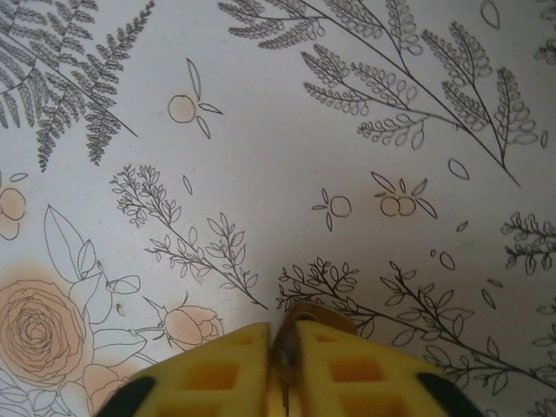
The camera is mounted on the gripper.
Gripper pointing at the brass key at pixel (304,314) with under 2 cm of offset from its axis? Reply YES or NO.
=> YES
